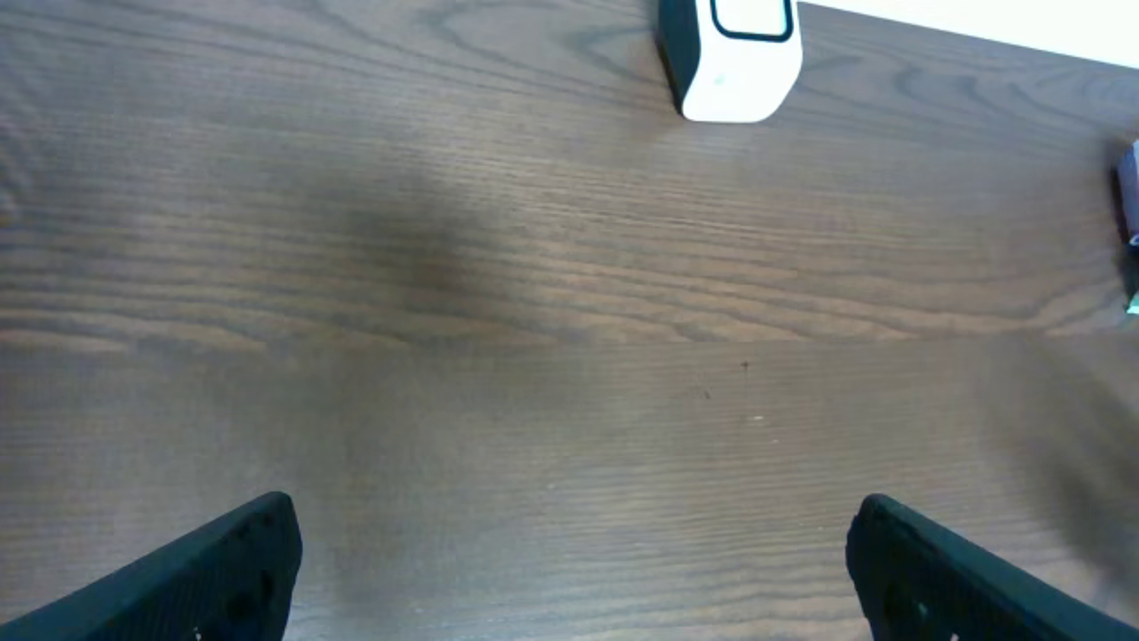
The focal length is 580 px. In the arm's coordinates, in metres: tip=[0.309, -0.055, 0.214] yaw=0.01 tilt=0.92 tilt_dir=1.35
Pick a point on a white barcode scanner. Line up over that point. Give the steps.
White barcode scanner: pixel (730, 38)
Going straight down, the gripper lands at: (439, 563)
Error right in the picture ~ 0.158 m
Error up in the picture ~ 0.342 m
Picture right, in the arm's axes = (cos(yaw), sin(yaw)) = (cos(0.01), sin(0.01)) = (1.000, 0.010)
Picture up, in the arm's axes = (-sin(yaw), cos(yaw)) = (-0.010, 1.000)
Move = error right * picture right + error up * picture up = 0.158 * (1.000, 0.010) + 0.342 * (-0.010, 1.000) = (0.155, 0.344) m
Goal = tip + move = (0.309, -0.055) + (0.155, 0.344) = (0.464, 0.289) m
Distance to move = sqrt(0.155**2 + 0.344**2) = 0.377 m
Lined up already (within 0.02 m)? 0.377 >= 0.02, so no
